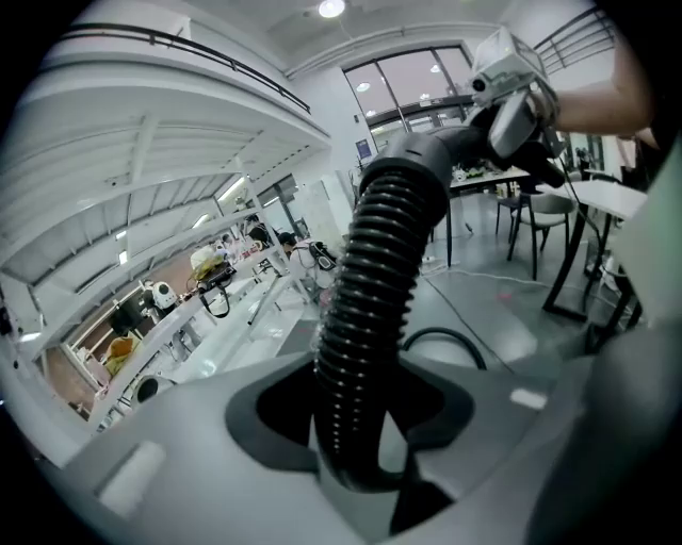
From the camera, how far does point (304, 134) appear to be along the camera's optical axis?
8.501ft

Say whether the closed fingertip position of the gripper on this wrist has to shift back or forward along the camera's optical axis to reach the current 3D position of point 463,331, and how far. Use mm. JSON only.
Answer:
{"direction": "forward", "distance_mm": 728}

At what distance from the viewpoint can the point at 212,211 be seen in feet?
13.233

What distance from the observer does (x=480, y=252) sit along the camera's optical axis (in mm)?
1403

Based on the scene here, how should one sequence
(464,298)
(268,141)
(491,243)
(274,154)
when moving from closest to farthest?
(464,298) → (491,243) → (268,141) → (274,154)

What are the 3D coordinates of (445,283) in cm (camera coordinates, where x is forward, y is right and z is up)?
(125.8, 86.0, -11.6)

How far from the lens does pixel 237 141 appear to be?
79.58 inches

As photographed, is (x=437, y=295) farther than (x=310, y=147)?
No

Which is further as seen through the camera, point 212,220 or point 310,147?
point 310,147

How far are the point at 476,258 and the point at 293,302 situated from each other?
2.356 m

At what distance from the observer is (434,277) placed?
138.6cm

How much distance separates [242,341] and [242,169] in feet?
5.039

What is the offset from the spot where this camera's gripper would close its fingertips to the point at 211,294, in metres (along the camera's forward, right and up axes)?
(0.775, -0.910, -0.108)

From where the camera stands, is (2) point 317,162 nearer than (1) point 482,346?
No

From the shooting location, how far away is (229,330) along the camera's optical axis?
3.734ft

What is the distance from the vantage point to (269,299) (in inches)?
54.57

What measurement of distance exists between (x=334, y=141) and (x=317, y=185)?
134.0 cm

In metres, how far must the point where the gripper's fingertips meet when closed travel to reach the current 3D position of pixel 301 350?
1.288

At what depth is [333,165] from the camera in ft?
12.897

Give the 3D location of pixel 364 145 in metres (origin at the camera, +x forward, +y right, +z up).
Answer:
(3.532, 0.481, 3.247)

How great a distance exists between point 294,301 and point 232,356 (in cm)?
137.2

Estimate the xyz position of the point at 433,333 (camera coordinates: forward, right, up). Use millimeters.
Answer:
(920, 557, -409)

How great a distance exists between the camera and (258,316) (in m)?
1.192

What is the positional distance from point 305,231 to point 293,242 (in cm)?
387.6

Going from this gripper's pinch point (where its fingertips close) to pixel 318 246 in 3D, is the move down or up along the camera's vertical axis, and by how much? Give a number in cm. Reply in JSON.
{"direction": "up", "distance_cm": 33.6}

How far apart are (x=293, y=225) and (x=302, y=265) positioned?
417.7 cm

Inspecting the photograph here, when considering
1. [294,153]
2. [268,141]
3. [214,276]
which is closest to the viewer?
[214,276]
